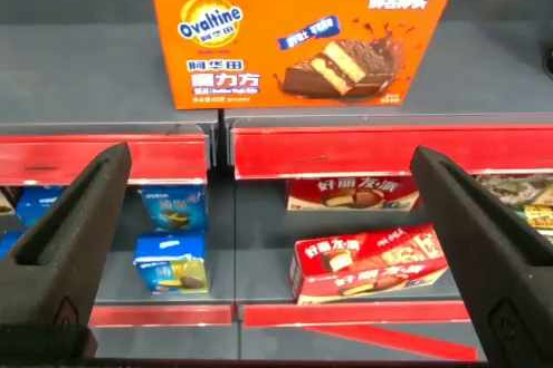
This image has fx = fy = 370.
the dark blue cracker box located at column 168, row 251 span across: 100 millimetres
the dark blue cracker box located at column 168, row 251 depth (from camera): 529 millimetres
distance between the red wafer box located at column 354, row 265 and the dark blue cracker box located at column 168, row 251: 273 millimetres
farther of the red wafer box located at column 354, row 265 and the orange box located at column 295, row 37: The red wafer box
